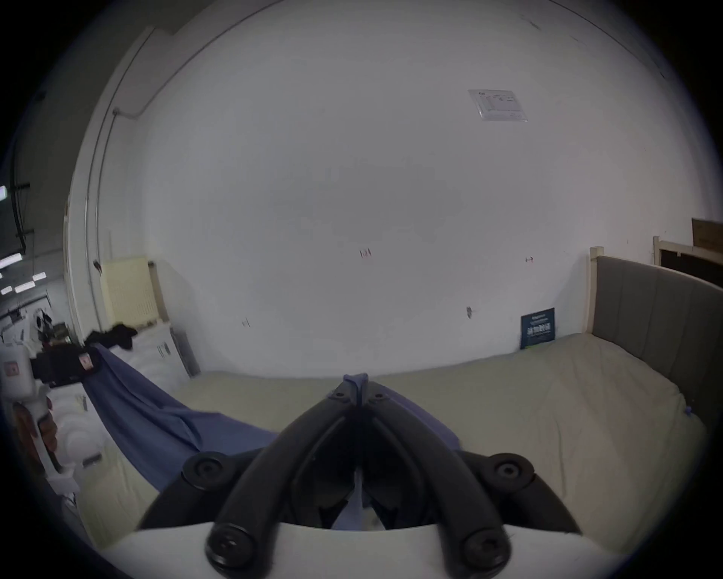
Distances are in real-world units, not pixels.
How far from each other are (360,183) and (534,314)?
2.766 ft

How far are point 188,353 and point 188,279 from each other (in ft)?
1.751

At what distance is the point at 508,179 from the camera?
0.593 m

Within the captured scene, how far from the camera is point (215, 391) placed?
0.786 m

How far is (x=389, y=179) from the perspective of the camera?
2.235 ft

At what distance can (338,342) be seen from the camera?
2.779ft

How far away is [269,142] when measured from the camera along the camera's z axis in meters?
0.725

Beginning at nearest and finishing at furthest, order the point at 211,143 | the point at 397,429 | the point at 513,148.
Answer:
the point at 397,429 → the point at 513,148 → the point at 211,143

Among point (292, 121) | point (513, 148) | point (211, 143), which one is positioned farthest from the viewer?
point (211, 143)

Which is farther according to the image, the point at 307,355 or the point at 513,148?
the point at 307,355

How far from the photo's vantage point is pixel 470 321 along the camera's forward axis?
0.732 m

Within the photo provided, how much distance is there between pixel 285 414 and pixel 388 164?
938 mm

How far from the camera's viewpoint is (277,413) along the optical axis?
2.066ft

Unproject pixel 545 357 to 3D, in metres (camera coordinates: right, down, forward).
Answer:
(0.657, 0.242, 0.552)

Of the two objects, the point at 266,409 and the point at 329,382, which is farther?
the point at 329,382

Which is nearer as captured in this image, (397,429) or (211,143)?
(397,429)

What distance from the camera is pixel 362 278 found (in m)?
0.776

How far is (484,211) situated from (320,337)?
0.795 metres

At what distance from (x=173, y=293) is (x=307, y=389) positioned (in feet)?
3.628

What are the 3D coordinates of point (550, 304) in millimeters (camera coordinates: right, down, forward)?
(769, 58, 647)

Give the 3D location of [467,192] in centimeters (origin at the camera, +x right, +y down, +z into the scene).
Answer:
(36.7, -33.9, 64.0)

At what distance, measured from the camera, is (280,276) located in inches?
33.05

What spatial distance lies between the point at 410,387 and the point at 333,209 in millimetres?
682
